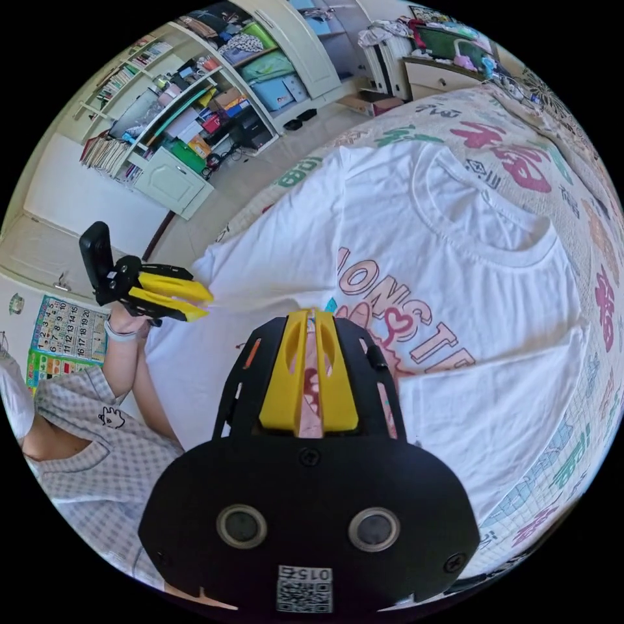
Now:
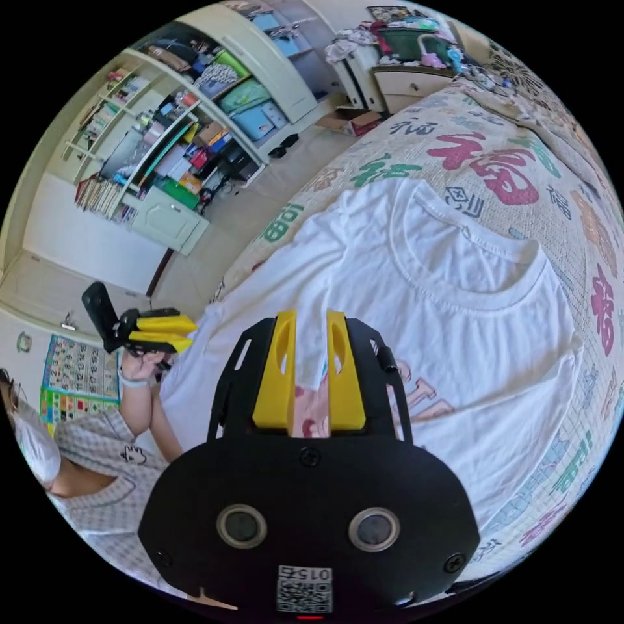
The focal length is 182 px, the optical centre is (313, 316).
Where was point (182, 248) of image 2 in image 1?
[183, 212]
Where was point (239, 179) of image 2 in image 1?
[250, 146]
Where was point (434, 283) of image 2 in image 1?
[455, 232]
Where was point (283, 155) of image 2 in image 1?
[298, 128]
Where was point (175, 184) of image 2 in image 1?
[184, 147]
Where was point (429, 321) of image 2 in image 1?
[450, 266]
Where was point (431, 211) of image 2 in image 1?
[453, 174]
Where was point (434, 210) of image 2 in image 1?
[455, 173]
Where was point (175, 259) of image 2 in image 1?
[176, 222]
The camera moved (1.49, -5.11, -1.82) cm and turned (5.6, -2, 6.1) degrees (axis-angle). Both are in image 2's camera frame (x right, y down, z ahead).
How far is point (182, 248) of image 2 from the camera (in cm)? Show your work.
Match in image 1: (183, 212)
Lens distortion: too large to triangulate
Estimated depth: about 142.0 cm
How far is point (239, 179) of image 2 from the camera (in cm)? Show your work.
Match in image 1: (250, 146)
Lens distortion: too large to triangulate
Estimated depth: about 134.0 cm
